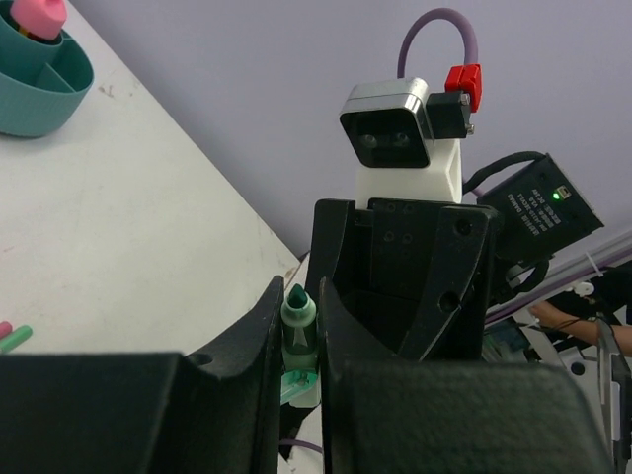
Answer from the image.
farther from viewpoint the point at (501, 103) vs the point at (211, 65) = point at (211, 65)
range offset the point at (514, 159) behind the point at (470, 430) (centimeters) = 22.5
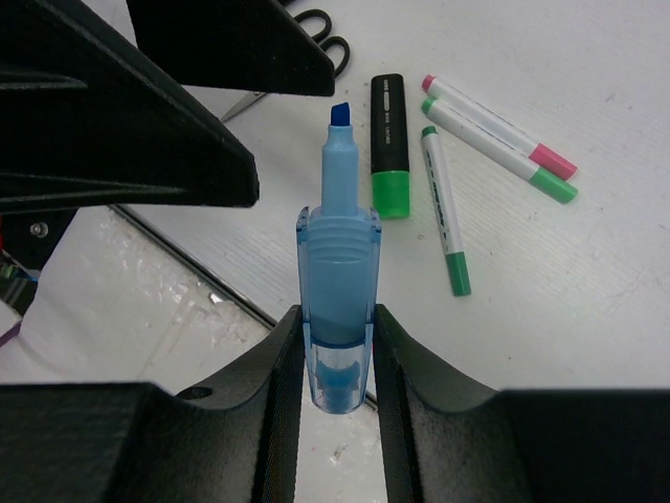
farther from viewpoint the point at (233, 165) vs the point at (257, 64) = point at (257, 64)
